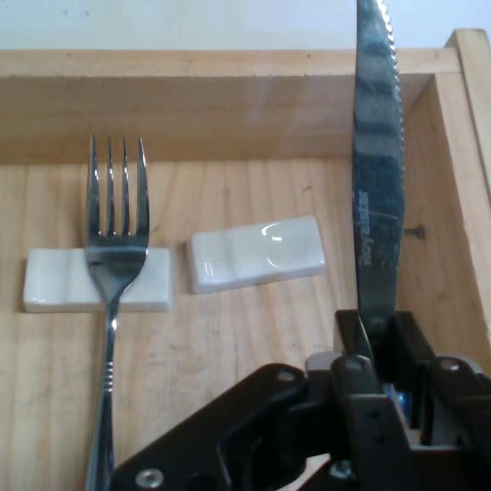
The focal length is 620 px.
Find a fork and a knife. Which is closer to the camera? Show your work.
Fork: at (116, 255), depth ≈ 32.5 cm
Knife: at (377, 152), depth ≈ 17.5 cm
Compare the depths: 17.5 < 32.5
Answer: knife
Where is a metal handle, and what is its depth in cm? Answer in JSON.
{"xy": [100, 460], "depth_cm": 30.7}
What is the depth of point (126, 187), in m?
0.340
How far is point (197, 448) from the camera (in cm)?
11.0
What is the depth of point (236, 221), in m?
0.366
